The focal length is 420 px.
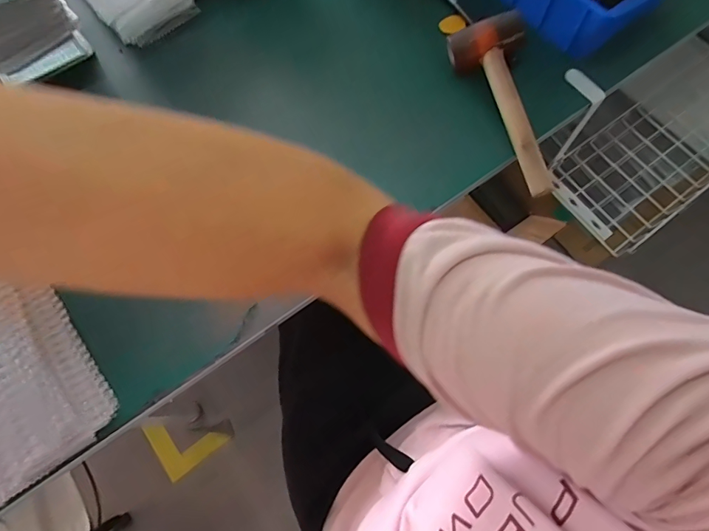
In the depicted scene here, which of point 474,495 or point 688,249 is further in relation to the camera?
point 688,249

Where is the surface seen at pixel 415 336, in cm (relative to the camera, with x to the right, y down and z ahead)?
(2.6, 3.0, 17.6)

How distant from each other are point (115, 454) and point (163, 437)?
0.107 meters

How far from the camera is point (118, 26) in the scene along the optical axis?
0.543 m

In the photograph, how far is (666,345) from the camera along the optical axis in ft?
0.454

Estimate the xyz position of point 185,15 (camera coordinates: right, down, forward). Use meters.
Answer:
(-0.242, -0.358, 0.600)

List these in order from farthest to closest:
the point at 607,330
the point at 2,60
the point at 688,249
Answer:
the point at 688,249 → the point at 2,60 → the point at 607,330

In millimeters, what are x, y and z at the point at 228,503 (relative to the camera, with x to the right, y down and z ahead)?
(-312, 593, 1071)

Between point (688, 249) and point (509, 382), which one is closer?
point (509, 382)

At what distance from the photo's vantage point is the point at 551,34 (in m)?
0.571

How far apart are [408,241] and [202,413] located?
1.090 metres

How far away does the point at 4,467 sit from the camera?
0.324 metres

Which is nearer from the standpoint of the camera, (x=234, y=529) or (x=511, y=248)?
(x=511, y=248)

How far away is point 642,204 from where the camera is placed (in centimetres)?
68.8

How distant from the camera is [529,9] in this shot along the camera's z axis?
58.4cm

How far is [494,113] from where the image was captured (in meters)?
0.537

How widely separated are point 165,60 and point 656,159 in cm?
83.7

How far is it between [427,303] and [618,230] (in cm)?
64.9

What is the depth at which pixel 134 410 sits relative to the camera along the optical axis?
44.7 centimetres

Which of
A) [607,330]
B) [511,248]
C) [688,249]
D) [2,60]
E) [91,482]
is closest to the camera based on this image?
[607,330]

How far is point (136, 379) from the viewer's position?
0.459 m

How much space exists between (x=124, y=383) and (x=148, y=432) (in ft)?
2.427

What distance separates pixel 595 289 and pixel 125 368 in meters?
0.461
